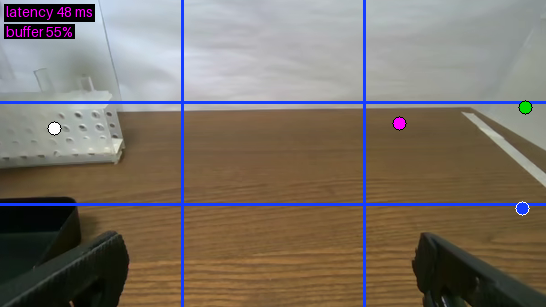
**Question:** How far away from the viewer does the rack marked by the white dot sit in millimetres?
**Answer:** 400 millimetres

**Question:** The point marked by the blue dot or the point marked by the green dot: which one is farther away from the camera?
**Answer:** the point marked by the green dot

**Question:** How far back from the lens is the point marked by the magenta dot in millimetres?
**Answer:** 601 millimetres

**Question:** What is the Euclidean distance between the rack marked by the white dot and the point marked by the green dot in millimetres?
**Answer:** 838 millimetres

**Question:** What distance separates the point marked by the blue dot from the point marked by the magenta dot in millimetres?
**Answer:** 261 millimetres

